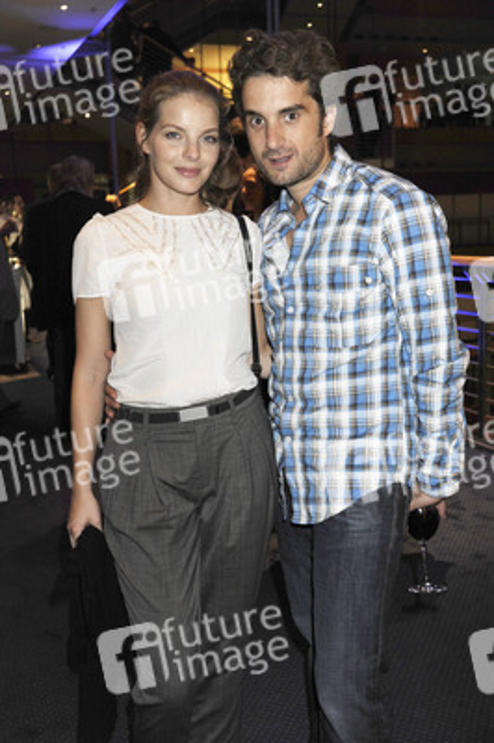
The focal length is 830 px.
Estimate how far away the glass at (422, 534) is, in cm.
163.0
